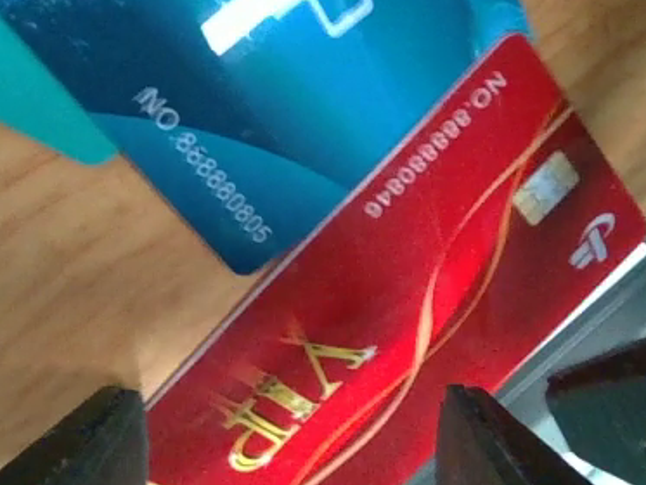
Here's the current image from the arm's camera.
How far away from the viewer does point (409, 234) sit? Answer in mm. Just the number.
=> 103
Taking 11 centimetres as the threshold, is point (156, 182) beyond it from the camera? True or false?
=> false
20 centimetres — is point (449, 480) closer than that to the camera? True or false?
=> true
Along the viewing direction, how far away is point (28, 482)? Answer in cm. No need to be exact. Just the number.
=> 7
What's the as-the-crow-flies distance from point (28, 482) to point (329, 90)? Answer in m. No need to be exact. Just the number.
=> 0.06
